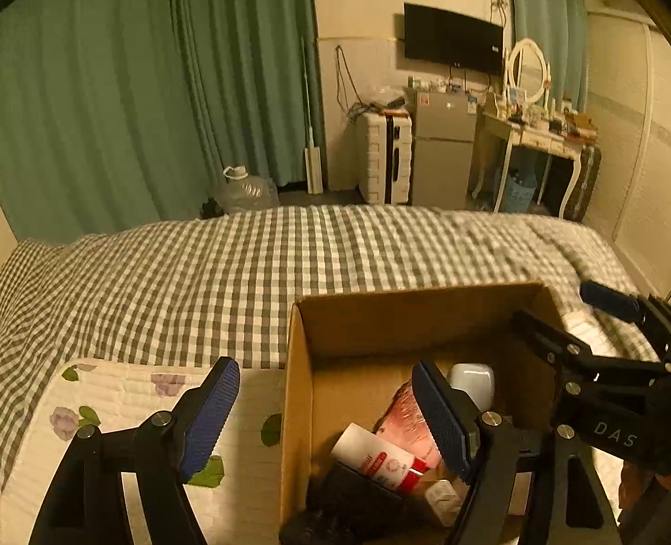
Check if the red cap at x=415, y=475 is closer to camera than pixel x=477, y=269. -> Yes
In this photo, does pixel x=331, y=340 lie less than 100 mm from the point the shot was taken from? -> No
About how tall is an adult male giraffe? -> An adult male giraffe is usually about 5 to 5.5 metres tall.
How much distance separates the camera from pixel x=351, y=227? -> 407 mm
From where this photo was taken, how far away is the bed at x=252, y=267? -> 354 mm
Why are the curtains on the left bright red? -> They aren't red; they're green.
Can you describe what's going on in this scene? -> An open container holding a few assorted items sits on a bed, with black gripper jaws reaching in from the sides. Behind the bed is a lived-in room with curtains, a wall-mounted screen, a small fridge, a suitcase and a vanity with a mirror.
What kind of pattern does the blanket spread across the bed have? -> A checked gingham pattern
